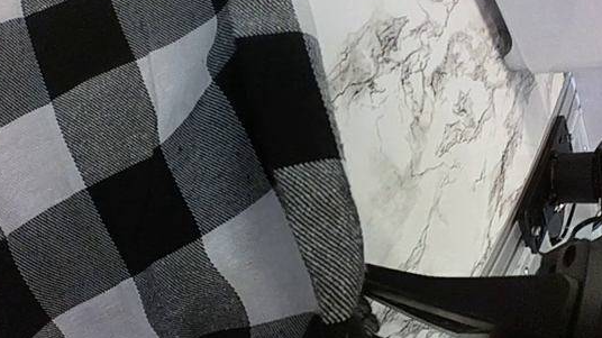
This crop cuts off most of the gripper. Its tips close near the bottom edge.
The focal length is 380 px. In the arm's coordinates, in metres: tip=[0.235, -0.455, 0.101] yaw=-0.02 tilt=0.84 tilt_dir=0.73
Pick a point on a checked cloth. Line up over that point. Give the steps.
Checked cloth: at (164, 244)
Going straight down, the gripper lands at: (229, 274)
Error right in the picture ≈ -0.026 m
Error up in the picture ≈ 0.014 m
Picture right, in the arm's axes = (cos(yaw), sin(yaw)) = (cos(-0.02), sin(-0.02)) = (1.000, -0.020)
Picture up, in the arm's axes = (-sin(yaw), cos(yaw)) = (0.020, 1.000)
Move = error right · picture right + error up · picture up = -0.026 · (1.000, -0.020) + 0.014 · (0.020, 1.000) = (-0.026, 0.015) m
Goal = tip + move = (0.235, -0.455) + (-0.026, 0.015) = (0.209, -0.440) m
Distance to move = √((-0.026)² + 0.015²) = 0.030 m
Lined up to begin with (within 0.02 m)? 0.030 ≥ 0.02, so no
